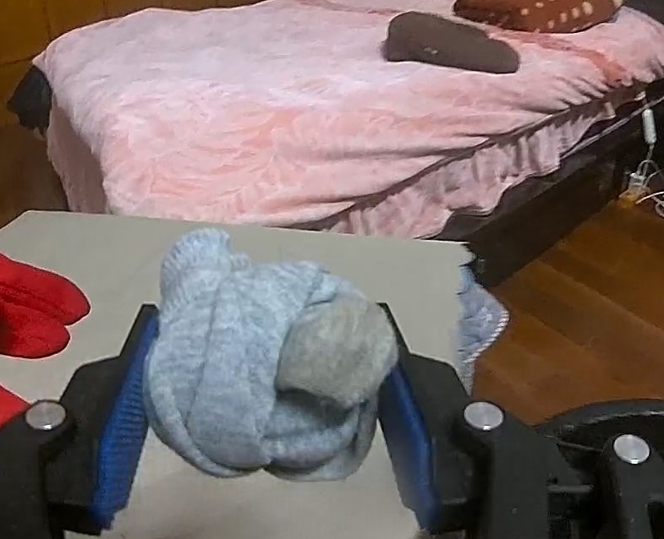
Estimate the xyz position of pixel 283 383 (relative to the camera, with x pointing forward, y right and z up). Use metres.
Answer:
(0.092, -0.008, -0.021)

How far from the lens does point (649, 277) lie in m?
1.21

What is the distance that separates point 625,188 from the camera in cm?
152.6

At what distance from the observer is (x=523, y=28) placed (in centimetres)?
136.2

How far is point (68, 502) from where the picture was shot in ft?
0.21

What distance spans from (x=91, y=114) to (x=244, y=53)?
51.3 cm

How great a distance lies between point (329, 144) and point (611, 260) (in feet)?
3.04

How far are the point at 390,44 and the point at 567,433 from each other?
1.08 m

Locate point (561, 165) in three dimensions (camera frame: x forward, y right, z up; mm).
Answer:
(1203, 586, 243)

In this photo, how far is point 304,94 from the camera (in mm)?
905

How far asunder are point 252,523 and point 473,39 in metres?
1.11

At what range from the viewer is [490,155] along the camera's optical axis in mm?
1026

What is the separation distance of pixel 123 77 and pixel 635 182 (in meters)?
1.56

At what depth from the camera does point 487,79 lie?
99.5cm

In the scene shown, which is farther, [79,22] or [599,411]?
[79,22]

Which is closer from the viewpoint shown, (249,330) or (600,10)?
(249,330)

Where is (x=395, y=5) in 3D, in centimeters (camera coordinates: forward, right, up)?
(193.7, 28.9, 107.6)

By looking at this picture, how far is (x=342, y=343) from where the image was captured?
0.09m

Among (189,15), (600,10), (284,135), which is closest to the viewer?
(284,135)

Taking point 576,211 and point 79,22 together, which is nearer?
point 576,211

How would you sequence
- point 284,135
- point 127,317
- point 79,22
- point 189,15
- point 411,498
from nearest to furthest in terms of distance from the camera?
point 411,498 → point 127,317 → point 284,135 → point 189,15 → point 79,22

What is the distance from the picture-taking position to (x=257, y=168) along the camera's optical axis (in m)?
0.78

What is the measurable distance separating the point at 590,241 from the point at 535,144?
42.9cm
